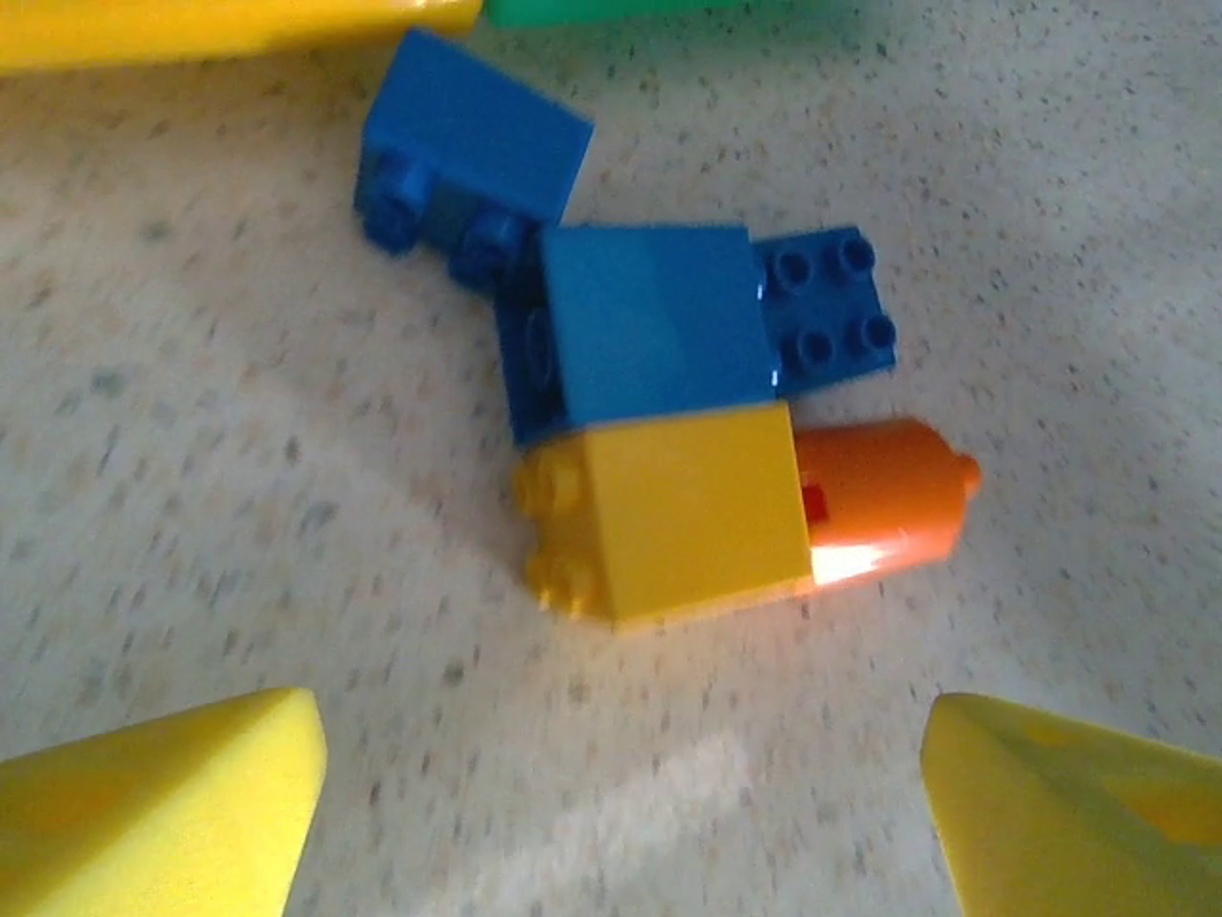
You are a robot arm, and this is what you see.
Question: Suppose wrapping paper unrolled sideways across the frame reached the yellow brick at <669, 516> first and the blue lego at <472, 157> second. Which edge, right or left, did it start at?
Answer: right

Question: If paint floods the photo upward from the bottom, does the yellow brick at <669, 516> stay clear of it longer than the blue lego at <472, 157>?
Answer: no

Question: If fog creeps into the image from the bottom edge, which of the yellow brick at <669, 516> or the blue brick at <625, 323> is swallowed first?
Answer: the yellow brick

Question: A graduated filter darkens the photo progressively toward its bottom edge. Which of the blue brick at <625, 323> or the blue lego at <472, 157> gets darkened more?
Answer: the blue brick

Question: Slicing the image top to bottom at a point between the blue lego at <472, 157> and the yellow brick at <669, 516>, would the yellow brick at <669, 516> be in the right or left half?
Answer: right

